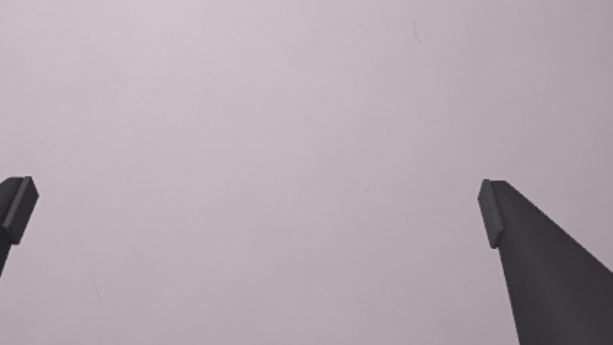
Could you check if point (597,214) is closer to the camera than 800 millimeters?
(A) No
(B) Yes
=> B
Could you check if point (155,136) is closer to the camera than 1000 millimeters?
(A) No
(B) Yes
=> B
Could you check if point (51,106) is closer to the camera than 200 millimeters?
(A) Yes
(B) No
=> B
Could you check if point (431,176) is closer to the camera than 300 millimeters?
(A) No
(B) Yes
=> A
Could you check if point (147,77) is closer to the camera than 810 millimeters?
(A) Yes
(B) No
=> A
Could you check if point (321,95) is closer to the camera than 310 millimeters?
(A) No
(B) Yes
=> A
